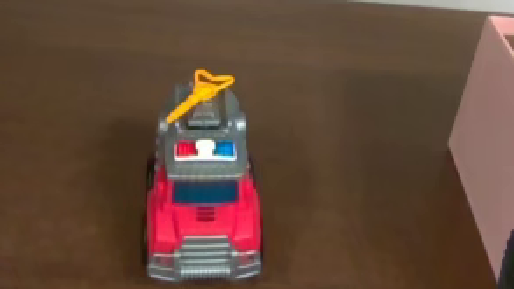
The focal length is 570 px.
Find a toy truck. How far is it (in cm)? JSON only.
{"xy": [202, 244], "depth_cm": 27.8}
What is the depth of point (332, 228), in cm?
33.3
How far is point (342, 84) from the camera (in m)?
0.475
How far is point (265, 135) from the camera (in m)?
0.409
